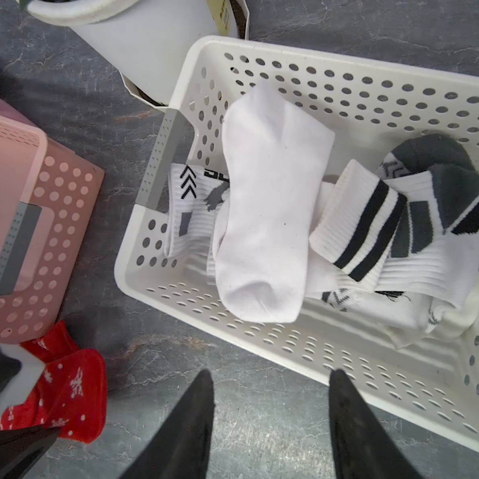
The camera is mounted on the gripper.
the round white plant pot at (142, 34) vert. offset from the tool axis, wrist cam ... up 0.12 m
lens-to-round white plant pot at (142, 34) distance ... 0.21 m
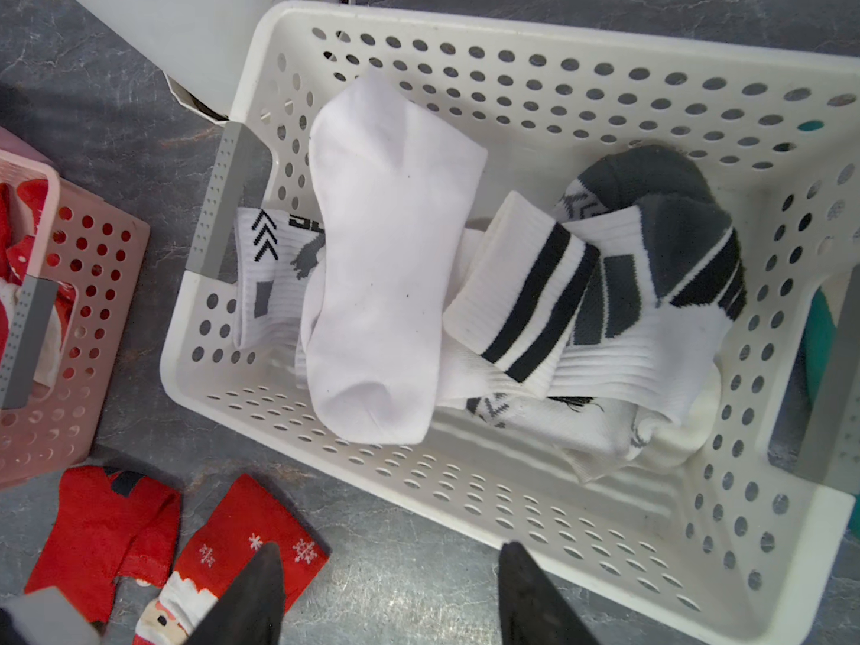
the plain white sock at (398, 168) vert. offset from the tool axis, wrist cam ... up 0.07 m
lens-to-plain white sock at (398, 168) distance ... 0.20 m
